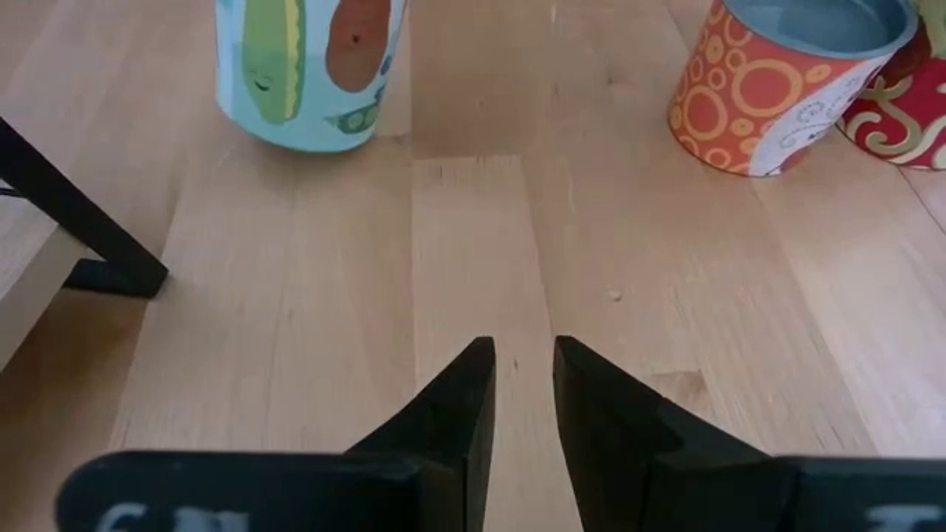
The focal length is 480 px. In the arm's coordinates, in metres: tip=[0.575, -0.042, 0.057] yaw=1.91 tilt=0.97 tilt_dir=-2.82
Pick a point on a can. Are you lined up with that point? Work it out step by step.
Can: at (306, 50)
Going straight down, the gripper lands at: (507, 421)
Error right in the image ≈ -0.064 m
Error up in the image ≈ 0.097 m
Image right, in the arm's axes = (cos(yaw), sin(yaw)) = (cos(1.91), sin(1.91)) = (-0.333, 0.943)
Image up, in the arm's axes = (-sin(yaw), cos(yaw)) = (-0.943, -0.333)
Move = error right * image right + error up * image up = -0.064 * (-0.333, 0.943) + 0.097 * (-0.943, -0.333) = (-0.070, -0.093) m
Goal = tip + move = (0.575, -0.042) + (-0.070, -0.093) = (0.505, -0.135) m
Length of the move = sqrt((-0.070)^2 + (-0.093)^2) = 0.116 m
Lined up (within 0.02 m)? 0.116 >= 0.02, so no
